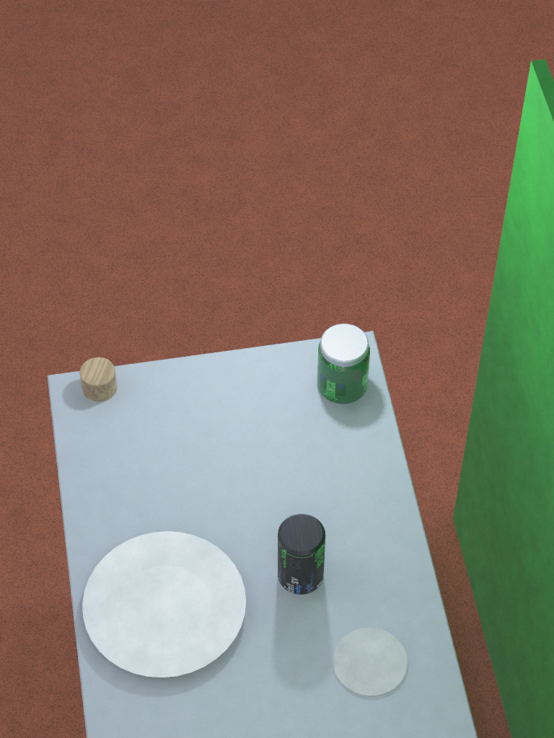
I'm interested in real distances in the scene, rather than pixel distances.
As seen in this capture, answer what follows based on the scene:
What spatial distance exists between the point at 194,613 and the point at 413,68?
1.954 metres

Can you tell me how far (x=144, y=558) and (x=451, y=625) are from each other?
0.877 metres

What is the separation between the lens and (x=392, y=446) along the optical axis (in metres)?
2.496

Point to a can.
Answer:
(301,553)

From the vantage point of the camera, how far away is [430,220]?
3.631m

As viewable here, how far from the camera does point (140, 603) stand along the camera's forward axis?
7.663 feet

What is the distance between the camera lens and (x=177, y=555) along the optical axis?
93.51 inches

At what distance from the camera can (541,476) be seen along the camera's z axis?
2.458m

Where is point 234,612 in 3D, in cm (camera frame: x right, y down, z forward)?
(-5.9, 34.4, 231.6)

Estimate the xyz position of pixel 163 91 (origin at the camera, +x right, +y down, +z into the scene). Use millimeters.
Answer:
(-267, -651, 3862)

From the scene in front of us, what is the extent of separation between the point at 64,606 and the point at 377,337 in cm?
87.4

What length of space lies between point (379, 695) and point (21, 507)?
1.154 meters

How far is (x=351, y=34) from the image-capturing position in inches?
156.48

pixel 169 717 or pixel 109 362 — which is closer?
pixel 169 717

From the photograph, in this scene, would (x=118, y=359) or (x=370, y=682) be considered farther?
(x=118, y=359)

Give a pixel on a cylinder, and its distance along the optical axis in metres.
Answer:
[98, 379], 2.513 metres

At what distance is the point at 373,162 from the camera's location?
146.89 inches

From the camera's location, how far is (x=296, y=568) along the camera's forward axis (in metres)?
2.284

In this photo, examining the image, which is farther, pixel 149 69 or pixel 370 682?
pixel 149 69
